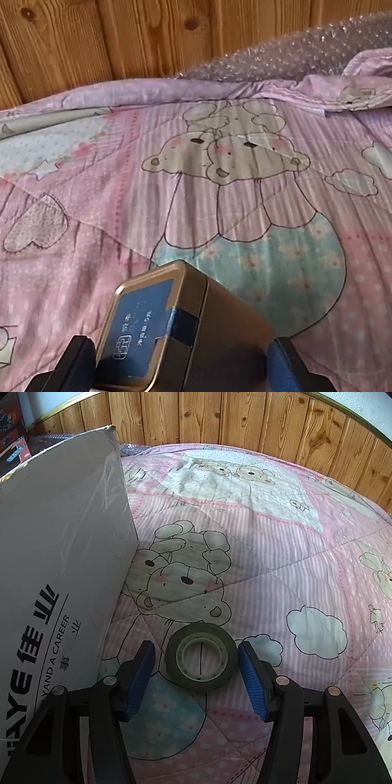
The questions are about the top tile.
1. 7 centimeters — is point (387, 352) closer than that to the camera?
no
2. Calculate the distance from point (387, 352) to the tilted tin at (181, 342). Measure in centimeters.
12 centimeters
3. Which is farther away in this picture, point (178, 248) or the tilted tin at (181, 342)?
point (178, 248)
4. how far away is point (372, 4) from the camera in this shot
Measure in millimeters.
256 millimeters
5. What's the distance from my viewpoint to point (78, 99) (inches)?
11 inches
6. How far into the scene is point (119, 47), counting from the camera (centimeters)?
28 centimeters
